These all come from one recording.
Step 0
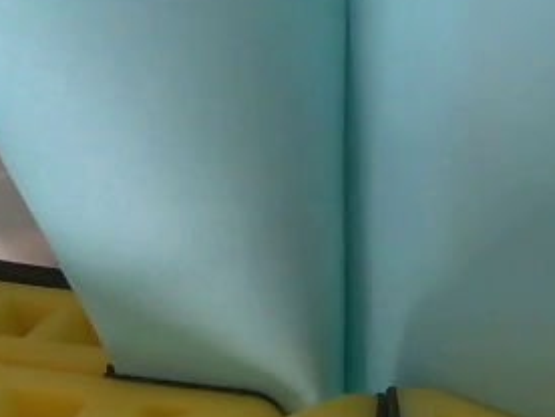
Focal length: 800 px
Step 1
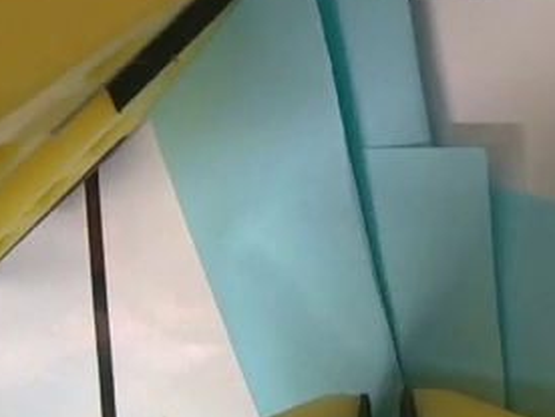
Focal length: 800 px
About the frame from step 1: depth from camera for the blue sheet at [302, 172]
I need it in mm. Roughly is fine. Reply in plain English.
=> It's 105 mm away.
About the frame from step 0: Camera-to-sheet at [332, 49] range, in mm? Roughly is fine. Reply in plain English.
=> About 88 mm.
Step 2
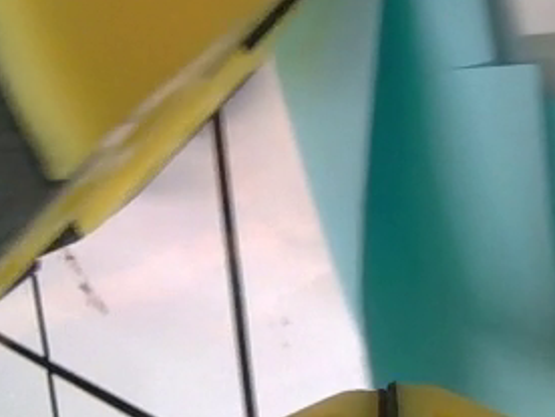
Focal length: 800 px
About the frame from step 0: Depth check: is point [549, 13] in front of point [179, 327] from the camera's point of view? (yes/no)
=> Yes
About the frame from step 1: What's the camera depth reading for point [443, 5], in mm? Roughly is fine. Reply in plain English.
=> Depth: 88 mm.
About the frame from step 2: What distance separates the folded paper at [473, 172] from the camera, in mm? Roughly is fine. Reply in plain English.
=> 112 mm.
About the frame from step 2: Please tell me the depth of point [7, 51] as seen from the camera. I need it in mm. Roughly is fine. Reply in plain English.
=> The depth is 65 mm.
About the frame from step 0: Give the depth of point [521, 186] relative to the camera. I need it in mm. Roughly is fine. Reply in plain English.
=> It's 73 mm away.
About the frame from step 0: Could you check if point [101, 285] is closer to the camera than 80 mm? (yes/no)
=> No
